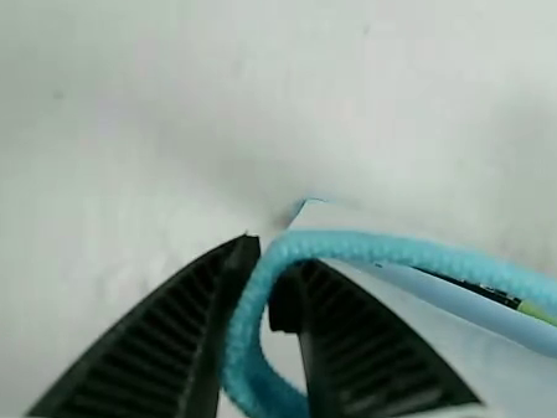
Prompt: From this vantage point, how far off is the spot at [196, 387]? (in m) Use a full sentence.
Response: The estimated depth of the spot at [196, 387] from the camera is 0.093 m.

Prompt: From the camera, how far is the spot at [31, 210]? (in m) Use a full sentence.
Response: Looking through the camera, the spot at [31, 210] is about 0.270 m away.

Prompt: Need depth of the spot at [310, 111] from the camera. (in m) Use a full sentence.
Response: The z-distance from the camera to the spot at [310, 111] is 0.275 m.

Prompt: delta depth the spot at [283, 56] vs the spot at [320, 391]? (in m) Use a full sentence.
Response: Compared with the spot at [320, 391], the spot at [283, 56] is farther from the lens by 0.183 m.

